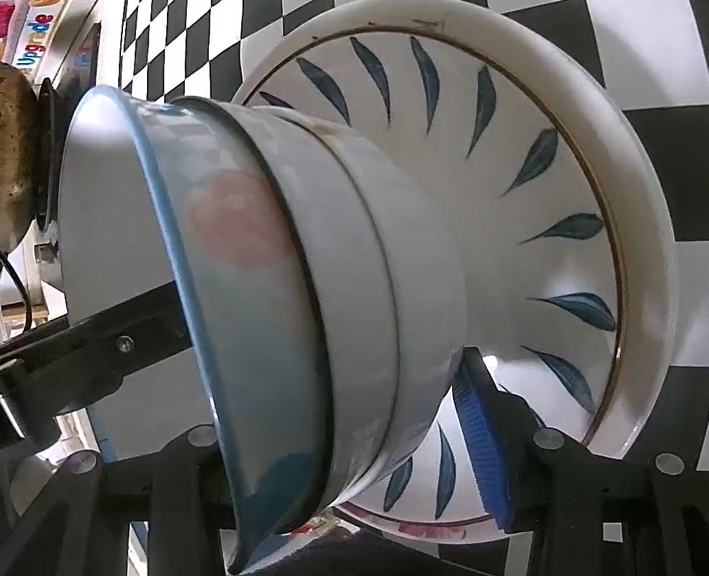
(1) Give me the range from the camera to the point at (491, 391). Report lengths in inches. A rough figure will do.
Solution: 4 inches.
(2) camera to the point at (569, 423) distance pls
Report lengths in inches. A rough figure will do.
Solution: 4 inches.
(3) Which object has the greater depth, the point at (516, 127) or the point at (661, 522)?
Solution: The point at (516, 127).
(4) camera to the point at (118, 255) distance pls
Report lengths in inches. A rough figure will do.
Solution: 5 inches.
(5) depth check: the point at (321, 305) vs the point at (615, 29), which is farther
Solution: The point at (615, 29).
